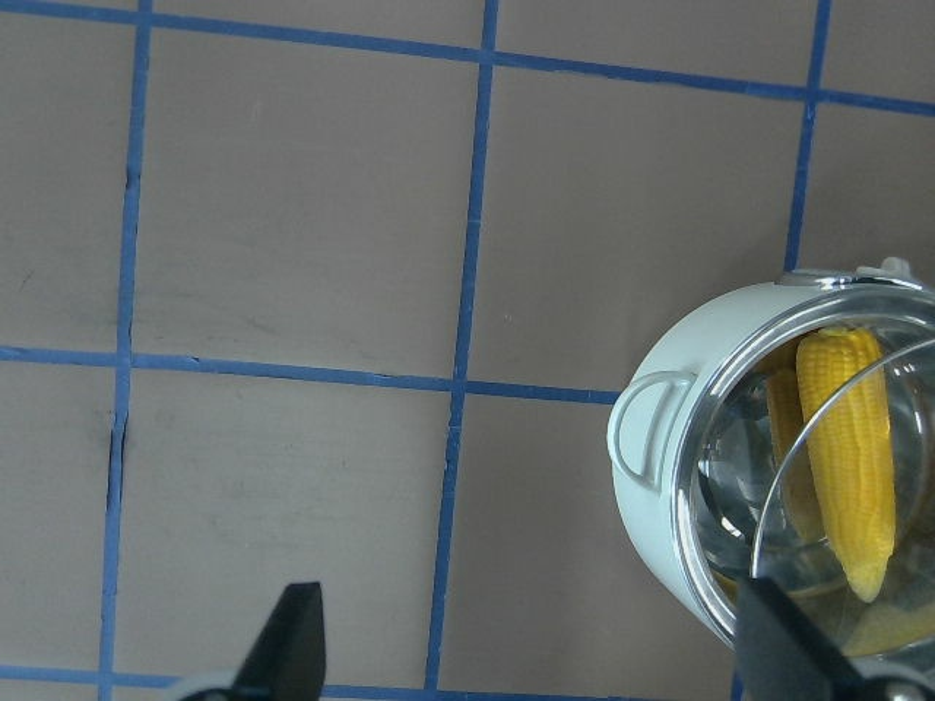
> Please report the left/right offset of the pot near x=675, y=489 from the gripper. Roughly is fine. Say it as you would aloud.
Right: ten centimetres.
> Is the pot near x=675, y=489 beyond where the jaws end up after a 40 centimetres advance along their pointing direction? Write 1 for yes and 0 for no.
0
